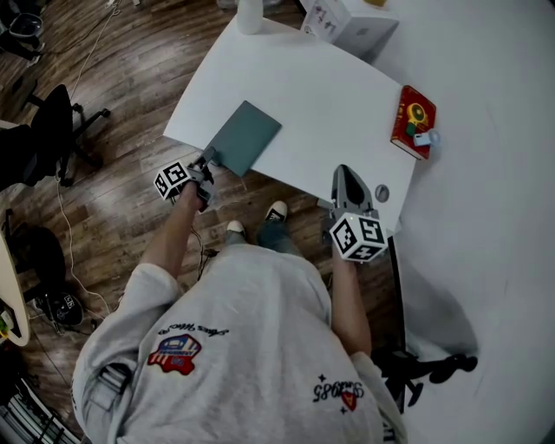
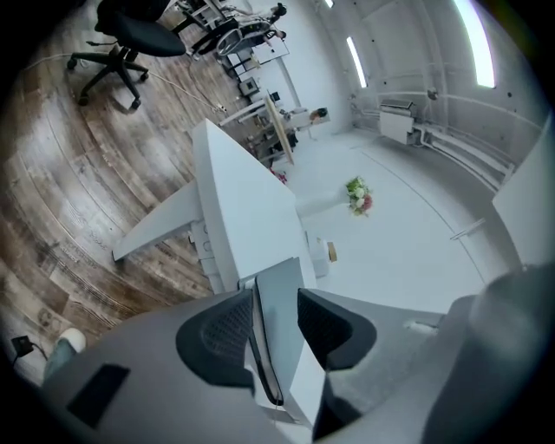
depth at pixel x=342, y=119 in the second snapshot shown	3543 millimetres
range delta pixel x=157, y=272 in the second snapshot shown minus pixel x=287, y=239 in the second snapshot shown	269 millimetres
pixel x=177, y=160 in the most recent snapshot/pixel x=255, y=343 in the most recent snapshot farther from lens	pixel x=177, y=160 in the most recent snapshot
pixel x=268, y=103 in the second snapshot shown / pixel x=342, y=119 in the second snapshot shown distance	3862 millimetres
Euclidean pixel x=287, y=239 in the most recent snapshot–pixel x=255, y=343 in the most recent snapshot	222 millimetres
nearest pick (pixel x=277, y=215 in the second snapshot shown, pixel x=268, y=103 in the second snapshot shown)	pixel x=277, y=215 in the second snapshot shown
